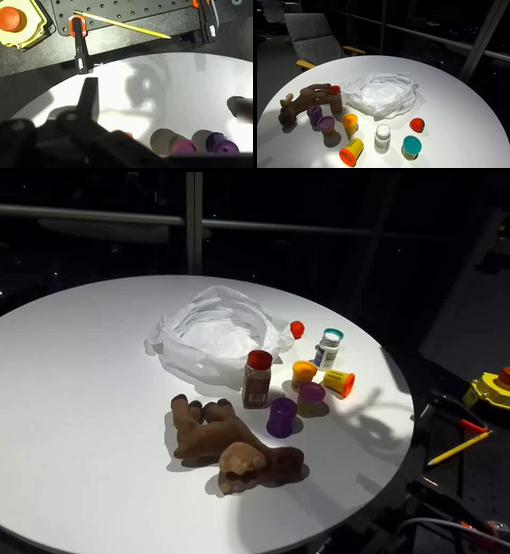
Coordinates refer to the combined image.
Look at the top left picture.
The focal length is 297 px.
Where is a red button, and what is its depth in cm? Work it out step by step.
Location: (15, 21)
Opposite edges: (8, 31), (9, 6)
Size in the image = sqrt((9 - 8)^2 + (31 - 6)^2) = 25 px
Actual size ≈ 3.9 cm
Depth = focal length * actual size / size in the image = 297 * 3.9 / 25 = 46.3 cm
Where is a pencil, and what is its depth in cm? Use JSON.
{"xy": [126, 25], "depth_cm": 53.5}
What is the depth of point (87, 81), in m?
0.15
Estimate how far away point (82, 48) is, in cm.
52.1
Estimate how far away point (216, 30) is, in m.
0.53
